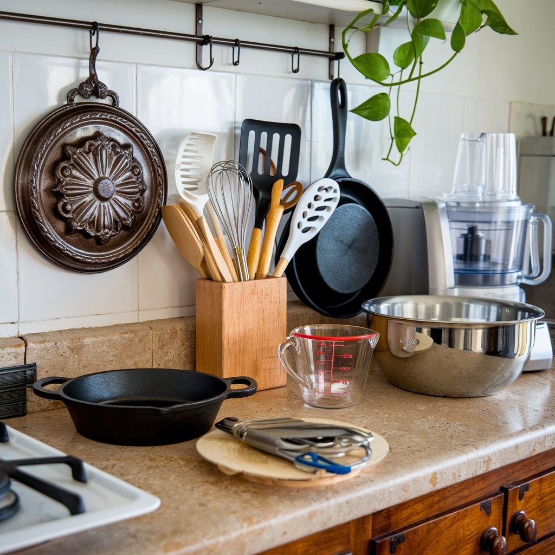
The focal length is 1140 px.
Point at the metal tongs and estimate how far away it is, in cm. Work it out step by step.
Pixel: (302, 441)
Edges: (215, 424), (370, 453)
Span in the image = sqrt((370 - 215)**2 + (453 - 424)**2) = 158 px
Actual span ~ 19.8 cm
Depth = focal length * actual span / span in the image = 1140 * 19.8 / 158 = 142.9 cm
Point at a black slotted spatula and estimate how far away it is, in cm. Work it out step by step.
Pixel: (266, 169)
Edges: (251, 278), (273, 121)
Span in the image = sqrt((273 - 251)**2 + (278 - 121)**2) = 159 px
Actual span ~ 25.6 cm
Depth = focal length * actual span / span in the image = 1140 * 25.6 / 159 = 183.5 cm
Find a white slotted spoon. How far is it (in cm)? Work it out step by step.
Pixel: (199, 194)
Edges: (187, 135), (224, 280)
Span in the image = sqrt((224 - 187)**2 + (280 - 135)**2) = 150 px
Actual span ~ 23.0 cm
Depth = focal length * actual span / span in the image = 1140 * 23.0 / 150 = 174.8 cm
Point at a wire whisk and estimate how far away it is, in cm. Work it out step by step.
Pixel: (232, 206)
Edges: (225, 161), (244, 281)
Span in the image = sqrt((244 - 225)**2 + (281 - 161)**2) = 121 px
Actual span ~ 19.3 cm
Depth = focal length * actual span / span in the image = 1140 * 19.3 / 121 = 181.8 cm
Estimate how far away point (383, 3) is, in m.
1.849
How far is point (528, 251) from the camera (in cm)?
208.0
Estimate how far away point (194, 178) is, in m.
1.773
